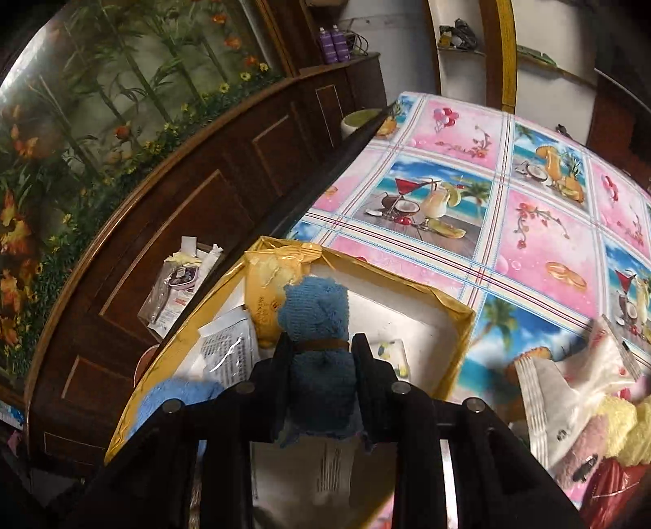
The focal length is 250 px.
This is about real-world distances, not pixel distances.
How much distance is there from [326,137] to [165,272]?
3.324 ft

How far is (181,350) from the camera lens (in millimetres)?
183

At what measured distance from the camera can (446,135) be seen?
274mm

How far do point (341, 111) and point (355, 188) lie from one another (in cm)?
109.2

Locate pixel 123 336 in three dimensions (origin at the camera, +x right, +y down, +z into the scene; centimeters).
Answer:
(-71.6, 21.8, 67.3)

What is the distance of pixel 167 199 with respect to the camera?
68.3 cm

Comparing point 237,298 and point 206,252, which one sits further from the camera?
point 206,252

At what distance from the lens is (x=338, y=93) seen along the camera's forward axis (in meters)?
0.99

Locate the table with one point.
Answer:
(541,228)

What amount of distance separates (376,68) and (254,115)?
82.8 centimetres

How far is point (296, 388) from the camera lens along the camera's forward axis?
0.311 feet

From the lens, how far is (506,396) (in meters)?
0.12

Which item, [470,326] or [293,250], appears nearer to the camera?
[470,326]

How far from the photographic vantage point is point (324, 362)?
0.331ft

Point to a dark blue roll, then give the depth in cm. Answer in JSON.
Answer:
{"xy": [320, 346], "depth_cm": 10.8}

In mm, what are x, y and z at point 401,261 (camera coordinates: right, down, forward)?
(66, -12, 204)

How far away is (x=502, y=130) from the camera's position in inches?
9.55

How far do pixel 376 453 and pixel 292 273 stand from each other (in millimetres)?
125

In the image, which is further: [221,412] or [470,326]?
[470,326]
